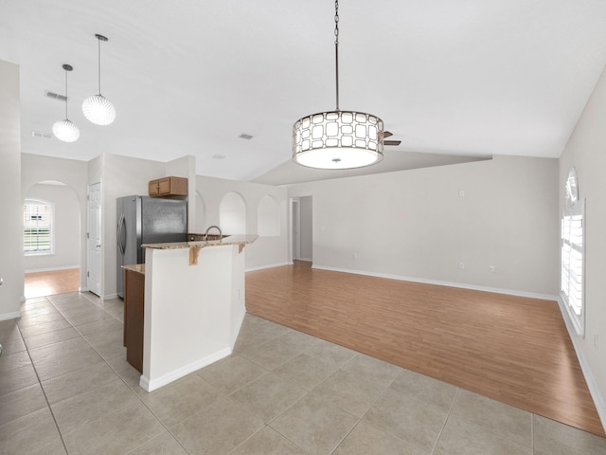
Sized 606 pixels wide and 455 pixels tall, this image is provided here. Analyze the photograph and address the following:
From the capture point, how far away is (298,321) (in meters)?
3.58

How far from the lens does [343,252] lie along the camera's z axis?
7.20 metres

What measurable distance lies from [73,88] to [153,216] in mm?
1915

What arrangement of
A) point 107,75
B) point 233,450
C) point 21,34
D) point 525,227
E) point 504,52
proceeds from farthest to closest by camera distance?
point 525,227 → point 107,75 → point 21,34 → point 504,52 → point 233,450

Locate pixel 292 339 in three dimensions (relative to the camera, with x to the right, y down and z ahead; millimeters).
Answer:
(-119, 1223, 3027)

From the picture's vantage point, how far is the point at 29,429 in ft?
5.55

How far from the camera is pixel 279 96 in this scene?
365cm

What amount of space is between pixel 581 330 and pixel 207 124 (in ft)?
18.7

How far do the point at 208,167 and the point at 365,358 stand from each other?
628cm

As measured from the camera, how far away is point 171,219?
4625 millimetres

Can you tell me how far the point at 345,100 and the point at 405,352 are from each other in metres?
2.80

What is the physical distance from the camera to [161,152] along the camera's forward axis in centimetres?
611

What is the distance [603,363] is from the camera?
6.18 feet

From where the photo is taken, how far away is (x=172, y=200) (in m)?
4.65

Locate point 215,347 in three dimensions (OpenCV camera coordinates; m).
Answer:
(-0.81, 1.11, 2.57)

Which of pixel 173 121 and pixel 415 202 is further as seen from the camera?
pixel 415 202

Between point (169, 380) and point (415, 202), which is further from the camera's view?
point (415, 202)

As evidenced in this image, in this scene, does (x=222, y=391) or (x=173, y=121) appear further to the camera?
(x=173, y=121)

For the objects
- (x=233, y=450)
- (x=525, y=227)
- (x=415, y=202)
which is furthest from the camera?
(x=415, y=202)

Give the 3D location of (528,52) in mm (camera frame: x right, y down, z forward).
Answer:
(1484, -1148, 1825)

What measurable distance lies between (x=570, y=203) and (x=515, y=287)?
8.05 ft

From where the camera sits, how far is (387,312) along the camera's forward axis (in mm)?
3990

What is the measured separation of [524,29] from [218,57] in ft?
8.24
